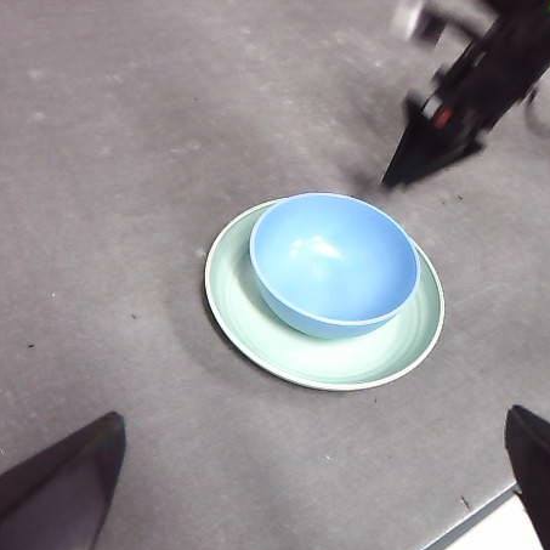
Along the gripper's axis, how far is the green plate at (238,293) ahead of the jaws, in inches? The green plate at (238,293) is 12.7 in ahead.
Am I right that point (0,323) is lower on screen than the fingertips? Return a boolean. False.
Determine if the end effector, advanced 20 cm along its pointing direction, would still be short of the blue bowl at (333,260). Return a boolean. True
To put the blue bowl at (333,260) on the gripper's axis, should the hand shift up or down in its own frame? Go down.
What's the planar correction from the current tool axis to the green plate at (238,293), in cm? Move 6.7 cm left and 9.0 cm down.
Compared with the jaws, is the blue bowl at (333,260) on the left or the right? Easy: right.
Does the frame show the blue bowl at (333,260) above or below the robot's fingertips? The blue bowl at (333,260) appears above the robot's fingertips in the frame.
